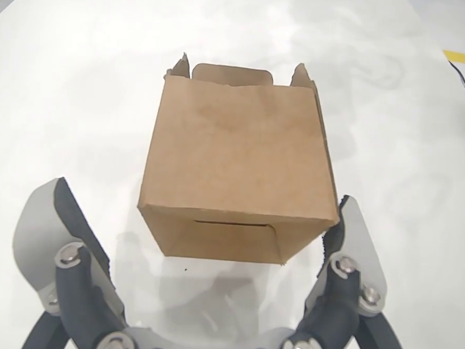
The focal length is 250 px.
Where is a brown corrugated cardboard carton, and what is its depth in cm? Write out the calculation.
Location: (238, 182)
Edges: (149, 153), (331, 167)
Size in pixels = √((331 - 149)² + (167 - 153)²) = 183 px
Real size ≈ 7.5 cm
Depth = focal length · real size / size in pixels = 250 · 7.5 / 183 = 10.2 cm
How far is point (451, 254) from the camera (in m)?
0.173
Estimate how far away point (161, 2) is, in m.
0.330
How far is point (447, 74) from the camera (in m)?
0.284
